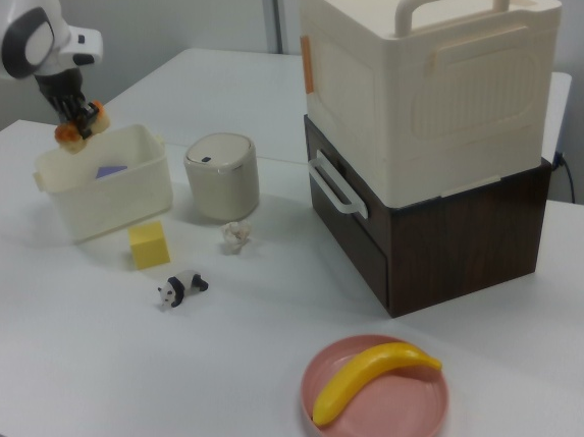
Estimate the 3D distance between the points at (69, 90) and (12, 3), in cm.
20.3
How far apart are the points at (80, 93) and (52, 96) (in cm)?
4.7
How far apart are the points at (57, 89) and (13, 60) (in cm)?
17.0
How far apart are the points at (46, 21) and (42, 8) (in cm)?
2.5
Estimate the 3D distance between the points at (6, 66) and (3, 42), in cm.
3.5
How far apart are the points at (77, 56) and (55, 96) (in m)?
0.09
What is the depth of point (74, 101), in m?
1.08
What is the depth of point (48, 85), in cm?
103.9
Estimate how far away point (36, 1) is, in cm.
90.8
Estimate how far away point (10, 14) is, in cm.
87.3
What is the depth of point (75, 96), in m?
1.07
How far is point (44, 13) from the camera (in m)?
0.92
